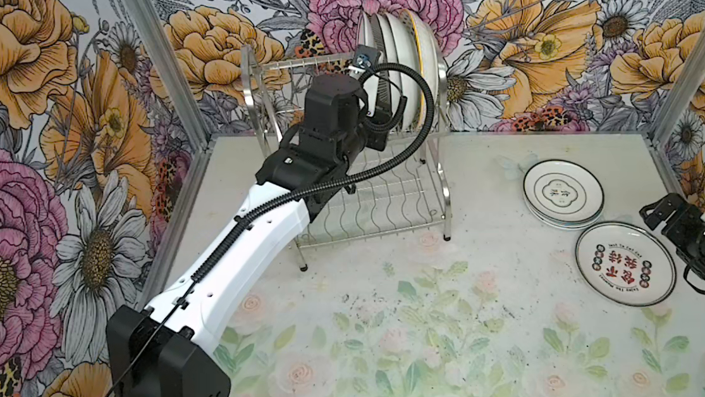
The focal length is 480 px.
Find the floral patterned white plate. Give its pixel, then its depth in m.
(617, 258), 1.008 m
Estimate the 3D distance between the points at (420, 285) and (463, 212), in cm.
20.6
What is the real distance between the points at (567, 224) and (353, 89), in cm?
65.5
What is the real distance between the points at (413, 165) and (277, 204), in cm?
62.6
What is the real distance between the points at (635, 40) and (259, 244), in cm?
95.4
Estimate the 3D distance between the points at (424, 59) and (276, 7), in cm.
44.5
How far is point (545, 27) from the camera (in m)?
1.05
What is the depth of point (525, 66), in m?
1.13
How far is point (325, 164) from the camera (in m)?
0.56
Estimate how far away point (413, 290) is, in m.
0.96
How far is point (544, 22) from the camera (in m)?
1.04
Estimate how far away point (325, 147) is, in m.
0.58
